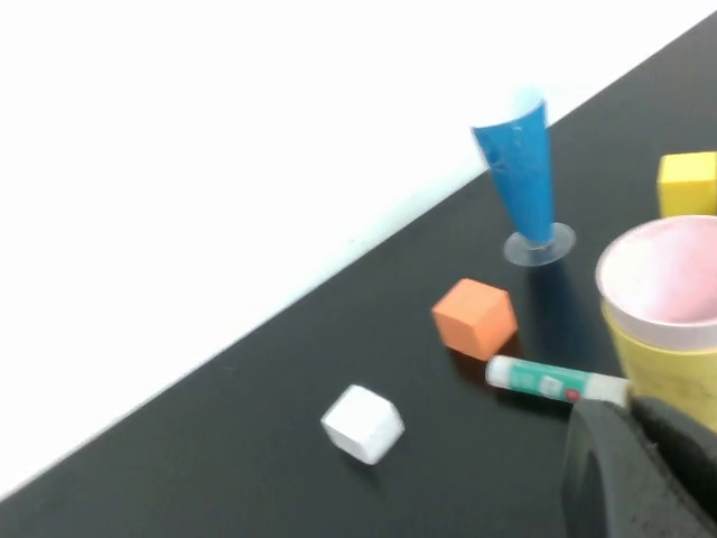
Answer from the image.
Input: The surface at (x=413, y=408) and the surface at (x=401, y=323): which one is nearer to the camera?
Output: surface at (x=413, y=408)
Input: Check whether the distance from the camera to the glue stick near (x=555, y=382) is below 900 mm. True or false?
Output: True
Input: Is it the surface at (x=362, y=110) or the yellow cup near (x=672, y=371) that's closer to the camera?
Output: yellow cup near (x=672, y=371)
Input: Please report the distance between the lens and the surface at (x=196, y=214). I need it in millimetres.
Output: 547
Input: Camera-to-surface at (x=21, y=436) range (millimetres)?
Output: 538
